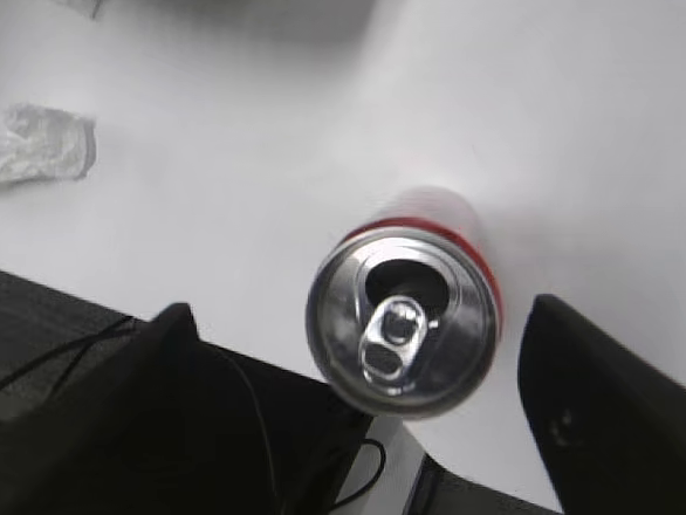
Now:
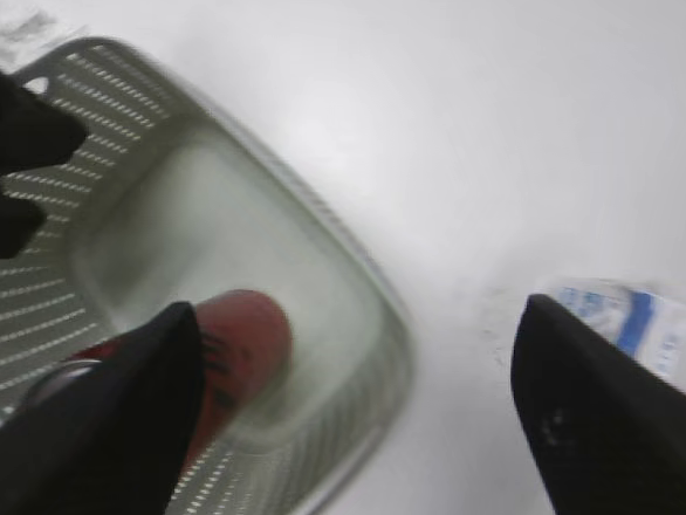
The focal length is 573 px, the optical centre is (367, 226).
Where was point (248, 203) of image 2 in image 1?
out of view
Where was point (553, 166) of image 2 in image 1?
out of view
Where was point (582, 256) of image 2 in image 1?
out of view
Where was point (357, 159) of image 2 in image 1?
out of view
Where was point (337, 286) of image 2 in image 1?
out of view
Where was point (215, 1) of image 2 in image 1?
out of view
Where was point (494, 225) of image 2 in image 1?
out of view
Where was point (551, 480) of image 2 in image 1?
on the gripper
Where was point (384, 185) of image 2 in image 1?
out of view
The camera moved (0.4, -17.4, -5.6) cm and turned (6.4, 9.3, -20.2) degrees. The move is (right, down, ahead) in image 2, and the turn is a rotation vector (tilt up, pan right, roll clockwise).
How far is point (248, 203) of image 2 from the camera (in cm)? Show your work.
In image 1: out of view, so can't triangulate
Depth ~ 36.8 cm
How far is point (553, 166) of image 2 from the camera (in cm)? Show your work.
In image 1: out of view, so can't triangulate
Depth ~ 36.4 cm
